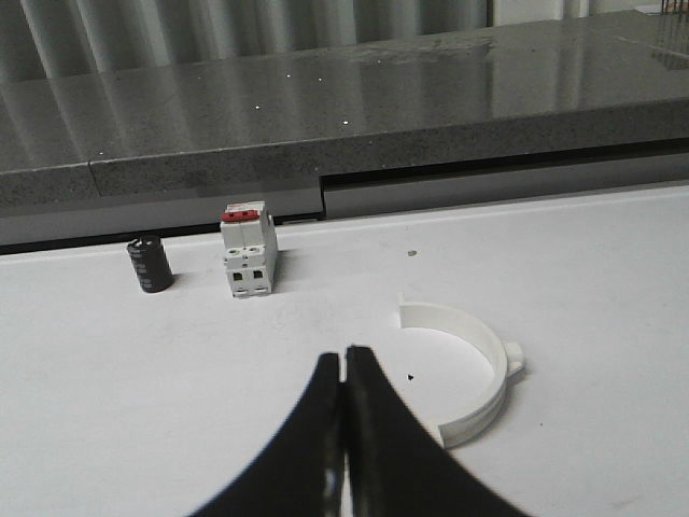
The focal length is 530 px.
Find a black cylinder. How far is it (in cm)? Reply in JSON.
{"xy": [146, 253], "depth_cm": 47.7}
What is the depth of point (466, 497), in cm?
6.3
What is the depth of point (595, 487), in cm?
27.9
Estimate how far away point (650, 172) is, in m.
0.570
